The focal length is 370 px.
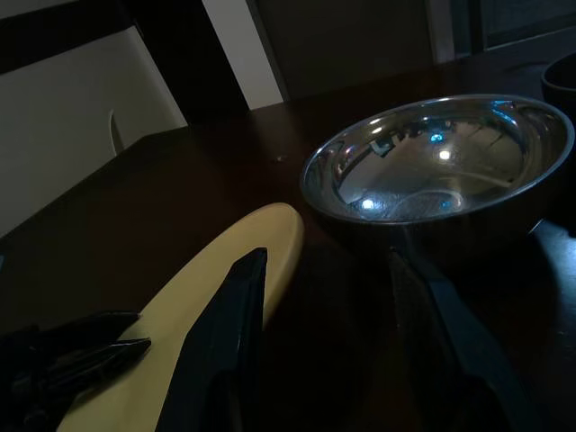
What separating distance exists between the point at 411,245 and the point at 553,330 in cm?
7.8

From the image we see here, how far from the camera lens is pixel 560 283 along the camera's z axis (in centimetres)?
19.1

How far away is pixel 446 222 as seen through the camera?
164mm

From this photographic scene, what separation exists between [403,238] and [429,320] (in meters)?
0.104

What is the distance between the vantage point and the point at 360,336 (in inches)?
8.22

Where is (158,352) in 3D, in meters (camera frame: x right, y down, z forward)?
(-0.091, 0.100, 0.256)

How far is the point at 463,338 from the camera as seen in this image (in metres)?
0.070

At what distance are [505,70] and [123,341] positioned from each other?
1.608 feet

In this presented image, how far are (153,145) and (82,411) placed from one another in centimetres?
63.8

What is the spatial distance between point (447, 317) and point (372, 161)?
21.3 centimetres

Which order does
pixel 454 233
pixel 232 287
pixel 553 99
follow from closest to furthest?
pixel 232 287 → pixel 454 233 → pixel 553 99

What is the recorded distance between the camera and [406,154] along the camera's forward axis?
10.79 inches

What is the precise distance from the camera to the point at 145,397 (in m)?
0.221

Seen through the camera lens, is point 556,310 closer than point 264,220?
Yes

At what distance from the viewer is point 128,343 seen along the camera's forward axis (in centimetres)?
25.9

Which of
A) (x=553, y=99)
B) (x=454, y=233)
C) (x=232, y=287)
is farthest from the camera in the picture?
(x=553, y=99)

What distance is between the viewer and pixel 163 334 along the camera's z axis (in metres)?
0.271

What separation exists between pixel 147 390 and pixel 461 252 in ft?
0.659

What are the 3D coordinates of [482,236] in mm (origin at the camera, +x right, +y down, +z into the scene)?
(91, 12, 169)

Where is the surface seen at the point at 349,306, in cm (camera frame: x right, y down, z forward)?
(3.9, 6.1, 23.0)

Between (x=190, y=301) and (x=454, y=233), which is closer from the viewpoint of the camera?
(x=454, y=233)

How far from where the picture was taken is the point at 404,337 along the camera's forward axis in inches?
3.69

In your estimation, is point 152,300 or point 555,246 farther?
point 152,300
